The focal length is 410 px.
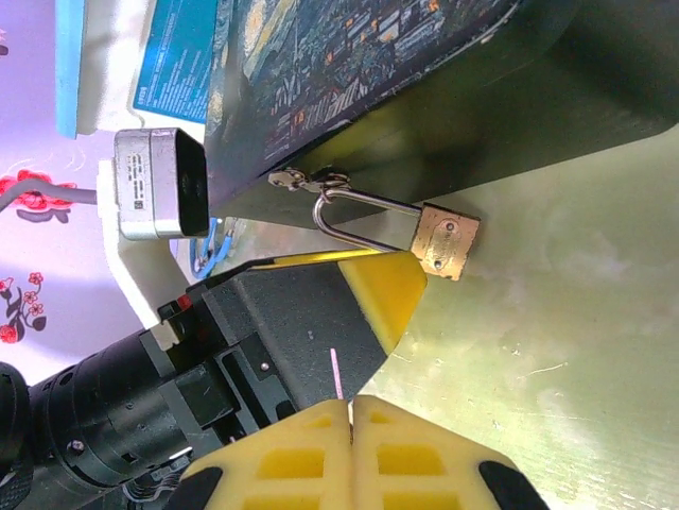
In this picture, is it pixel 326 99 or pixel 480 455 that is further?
pixel 326 99

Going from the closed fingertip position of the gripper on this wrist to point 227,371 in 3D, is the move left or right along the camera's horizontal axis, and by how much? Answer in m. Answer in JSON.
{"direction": "left", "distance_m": 0.040}

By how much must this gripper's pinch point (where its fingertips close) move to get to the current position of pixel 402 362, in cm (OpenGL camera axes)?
(3.0, -2.0, -12.5)

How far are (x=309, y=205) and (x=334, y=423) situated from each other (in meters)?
0.164

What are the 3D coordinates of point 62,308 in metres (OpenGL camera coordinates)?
(-0.474, -0.089, -0.691)

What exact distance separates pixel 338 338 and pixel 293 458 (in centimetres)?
6.4

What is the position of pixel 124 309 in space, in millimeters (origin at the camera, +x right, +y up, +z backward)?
(-394, -97, -742)

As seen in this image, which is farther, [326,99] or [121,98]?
[121,98]

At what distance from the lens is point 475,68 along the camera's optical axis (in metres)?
0.096

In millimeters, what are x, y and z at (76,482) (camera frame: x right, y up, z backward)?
(-103, -88, -158)

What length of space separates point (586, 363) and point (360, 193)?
0.347 feet

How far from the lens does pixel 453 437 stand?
0.233 feet

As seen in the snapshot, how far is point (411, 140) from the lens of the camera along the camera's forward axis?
0.458 ft

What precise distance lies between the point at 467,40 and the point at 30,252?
801mm

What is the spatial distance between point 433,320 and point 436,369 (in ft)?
0.076

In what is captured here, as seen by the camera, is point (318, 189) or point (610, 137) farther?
point (318, 189)

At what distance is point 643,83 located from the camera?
0.106 m

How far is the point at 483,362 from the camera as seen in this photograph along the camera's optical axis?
0.176 meters

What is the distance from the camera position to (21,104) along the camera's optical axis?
27.15 inches

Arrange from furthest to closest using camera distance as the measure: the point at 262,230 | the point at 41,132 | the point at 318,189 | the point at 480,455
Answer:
the point at 41,132 → the point at 262,230 → the point at 318,189 → the point at 480,455

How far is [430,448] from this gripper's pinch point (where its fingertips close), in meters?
0.026

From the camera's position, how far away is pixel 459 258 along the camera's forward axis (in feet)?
0.616

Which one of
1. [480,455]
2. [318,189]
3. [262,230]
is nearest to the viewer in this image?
[480,455]

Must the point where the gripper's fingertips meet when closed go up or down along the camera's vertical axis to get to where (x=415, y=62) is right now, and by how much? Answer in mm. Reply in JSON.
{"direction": "up", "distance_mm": 84}

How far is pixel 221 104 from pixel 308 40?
11.5 centimetres

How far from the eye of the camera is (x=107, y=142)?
75.5 cm

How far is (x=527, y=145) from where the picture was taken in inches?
5.55
